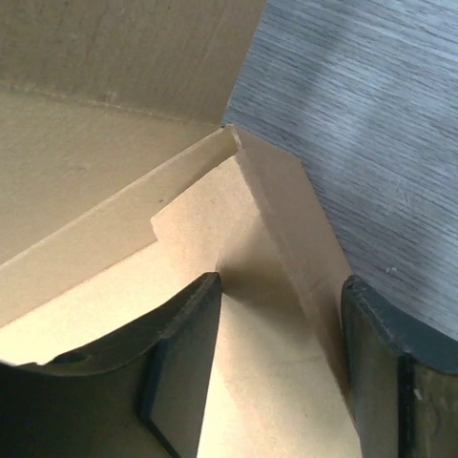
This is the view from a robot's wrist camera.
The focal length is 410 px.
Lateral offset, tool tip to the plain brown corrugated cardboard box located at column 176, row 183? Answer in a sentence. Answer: The horizontal offset in the image from the tool tip to the plain brown corrugated cardboard box is 3.5 centimeters to the left.
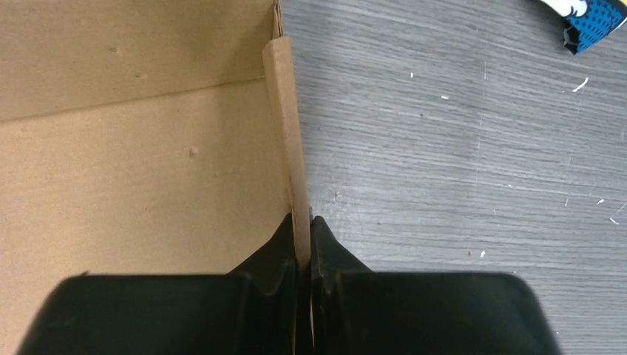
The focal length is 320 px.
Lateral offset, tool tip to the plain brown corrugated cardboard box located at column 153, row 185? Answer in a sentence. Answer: The horizontal offset in the image from the tool tip to the plain brown corrugated cardboard box is 6.5 centimeters to the left.
